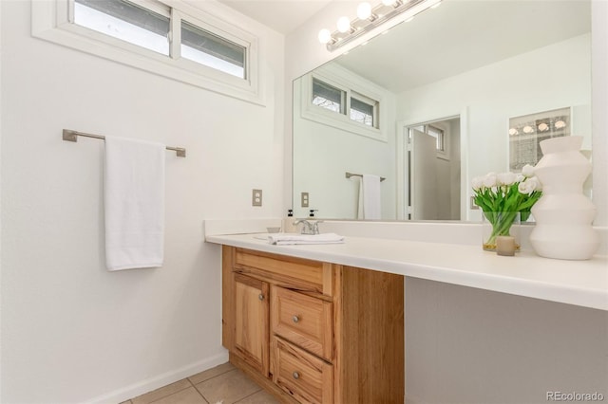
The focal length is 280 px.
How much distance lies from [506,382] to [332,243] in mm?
829

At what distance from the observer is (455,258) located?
33.9 inches

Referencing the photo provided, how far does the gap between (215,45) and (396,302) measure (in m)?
1.83

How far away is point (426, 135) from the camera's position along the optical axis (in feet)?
4.46

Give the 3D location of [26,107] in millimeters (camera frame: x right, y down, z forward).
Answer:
(-1153, -392, 1175)

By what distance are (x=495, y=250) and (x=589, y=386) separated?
49 centimetres

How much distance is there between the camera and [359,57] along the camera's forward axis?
65.3 inches

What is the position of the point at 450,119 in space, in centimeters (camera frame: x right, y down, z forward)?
(66, -37, 127)

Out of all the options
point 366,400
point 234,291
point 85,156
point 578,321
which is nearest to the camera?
point 578,321

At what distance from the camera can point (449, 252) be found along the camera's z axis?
0.99 metres

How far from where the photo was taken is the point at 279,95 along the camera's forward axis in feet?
6.97

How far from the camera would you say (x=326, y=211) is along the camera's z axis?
1893 millimetres

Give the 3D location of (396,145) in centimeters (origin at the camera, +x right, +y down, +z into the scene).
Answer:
(48, -29, 146)

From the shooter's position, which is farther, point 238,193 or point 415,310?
point 238,193

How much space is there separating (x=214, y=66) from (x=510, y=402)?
222 centimetres

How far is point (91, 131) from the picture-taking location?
4.33 ft

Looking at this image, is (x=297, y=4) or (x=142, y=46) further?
(x=297, y=4)

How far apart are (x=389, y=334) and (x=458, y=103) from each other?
1053mm

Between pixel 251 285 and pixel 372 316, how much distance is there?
2.11 feet

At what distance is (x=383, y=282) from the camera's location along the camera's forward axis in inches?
46.2

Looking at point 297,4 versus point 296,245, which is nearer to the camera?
point 296,245

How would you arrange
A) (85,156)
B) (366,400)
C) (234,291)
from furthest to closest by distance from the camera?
(234,291) → (85,156) → (366,400)

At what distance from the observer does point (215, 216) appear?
5.71 ft
